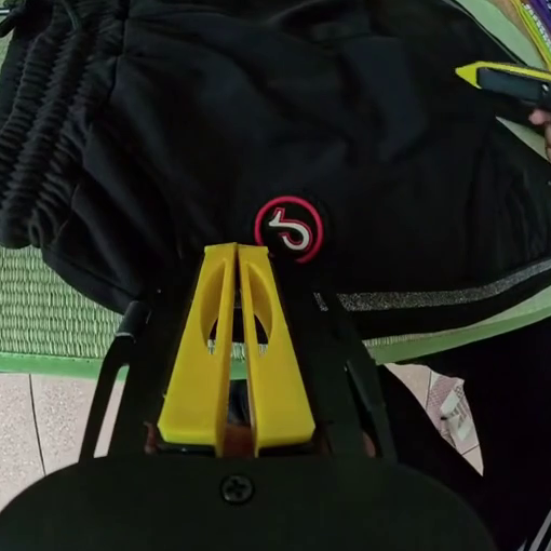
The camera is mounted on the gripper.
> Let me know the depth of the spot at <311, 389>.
7.4 cm
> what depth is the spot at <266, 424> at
6.6 cm
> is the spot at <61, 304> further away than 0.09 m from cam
yes
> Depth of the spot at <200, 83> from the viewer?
19.4 cm
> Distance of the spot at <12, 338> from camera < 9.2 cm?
no
